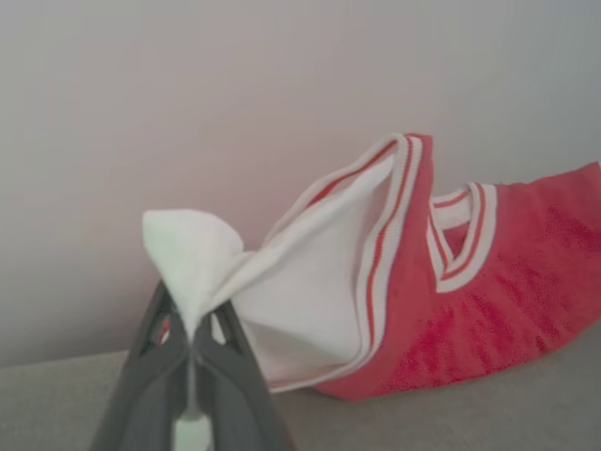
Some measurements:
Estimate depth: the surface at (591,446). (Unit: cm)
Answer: Approximately 25.0 centimetres
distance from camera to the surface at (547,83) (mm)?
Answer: Approximately 367 millimetres
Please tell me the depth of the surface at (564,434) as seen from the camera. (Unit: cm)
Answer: Approximately 25.2 centimetres
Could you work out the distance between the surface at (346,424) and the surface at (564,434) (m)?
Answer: Approximately 0.111 metres
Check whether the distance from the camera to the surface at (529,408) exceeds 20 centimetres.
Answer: Yes
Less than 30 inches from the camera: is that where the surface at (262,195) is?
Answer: Yes
